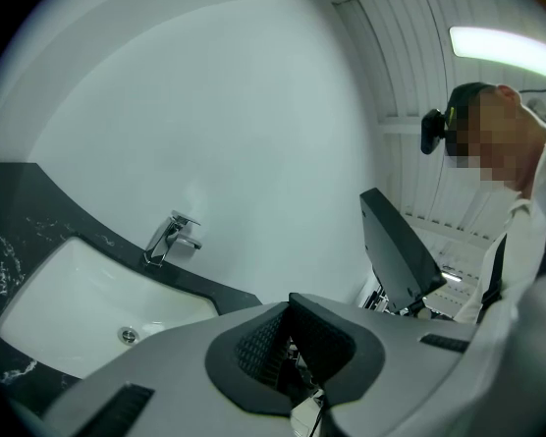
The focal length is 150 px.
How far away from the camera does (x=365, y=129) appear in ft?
3.36

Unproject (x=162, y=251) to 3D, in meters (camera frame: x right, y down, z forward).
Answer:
(-0.323, 0.094, 0.378)

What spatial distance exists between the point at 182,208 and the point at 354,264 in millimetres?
1789

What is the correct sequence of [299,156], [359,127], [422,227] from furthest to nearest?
[422,227] → [359,127] → [299,156]

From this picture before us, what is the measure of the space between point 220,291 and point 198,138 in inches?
21.07

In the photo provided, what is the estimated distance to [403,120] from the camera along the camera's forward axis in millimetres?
998

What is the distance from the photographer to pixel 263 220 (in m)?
0.65

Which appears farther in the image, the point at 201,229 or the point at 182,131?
the point at 201,229

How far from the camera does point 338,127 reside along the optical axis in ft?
2.62

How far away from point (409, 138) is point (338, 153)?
1.23 metres

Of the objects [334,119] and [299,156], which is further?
[334,119]

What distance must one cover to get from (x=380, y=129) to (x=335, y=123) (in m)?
0.90

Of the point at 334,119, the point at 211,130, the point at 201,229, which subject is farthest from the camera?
the point at 334,119

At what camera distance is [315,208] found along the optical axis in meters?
0.85

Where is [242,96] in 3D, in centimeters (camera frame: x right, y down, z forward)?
(-11.8, -43.6, 44.8)

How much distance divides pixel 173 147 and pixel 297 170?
51.5 cm

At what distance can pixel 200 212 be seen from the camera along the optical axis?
0.49m

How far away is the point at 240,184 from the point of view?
0.55 m

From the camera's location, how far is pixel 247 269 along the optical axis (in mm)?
656

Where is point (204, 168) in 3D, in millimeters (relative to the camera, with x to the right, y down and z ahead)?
(-224, -164, 458)

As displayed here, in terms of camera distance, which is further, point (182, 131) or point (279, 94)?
point (279, 94)

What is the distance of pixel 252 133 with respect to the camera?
51.6 cm

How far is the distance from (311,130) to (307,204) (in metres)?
0.40
